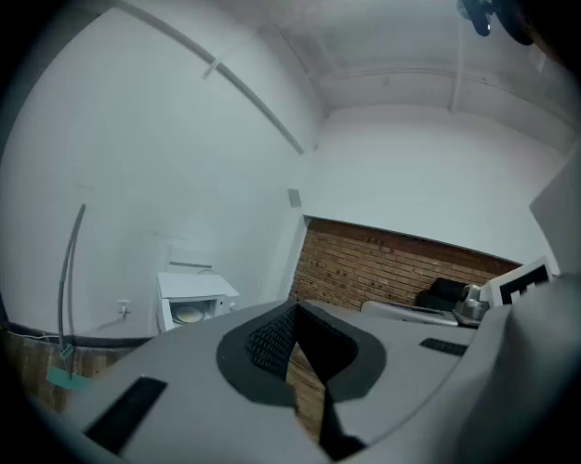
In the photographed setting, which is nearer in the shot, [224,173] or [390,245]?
[224,173]

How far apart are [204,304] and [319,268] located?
1137 millimetres

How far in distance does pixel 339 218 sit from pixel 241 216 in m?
0.914

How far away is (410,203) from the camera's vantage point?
1.009 meters

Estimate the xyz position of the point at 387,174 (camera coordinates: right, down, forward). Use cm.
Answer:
(94.2, -56.1, 114.7)

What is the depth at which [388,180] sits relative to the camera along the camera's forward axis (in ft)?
3.727

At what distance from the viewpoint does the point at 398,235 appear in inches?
44.88

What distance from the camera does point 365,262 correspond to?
4.109 feet

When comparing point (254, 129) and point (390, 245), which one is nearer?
point (254, 129)

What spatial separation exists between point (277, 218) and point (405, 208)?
4.074 ft

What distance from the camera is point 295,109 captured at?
1202 mm

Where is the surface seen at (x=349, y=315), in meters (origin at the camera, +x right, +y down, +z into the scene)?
(0.039, 0.055, 0.079)

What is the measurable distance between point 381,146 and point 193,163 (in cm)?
173.2

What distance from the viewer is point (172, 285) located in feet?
1.928

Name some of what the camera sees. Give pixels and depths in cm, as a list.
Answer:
- microwave [196,307]: 74.6 cm

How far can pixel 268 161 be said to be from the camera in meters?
1.187

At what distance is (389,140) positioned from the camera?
3.842ft

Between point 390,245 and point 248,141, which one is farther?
point 390,245
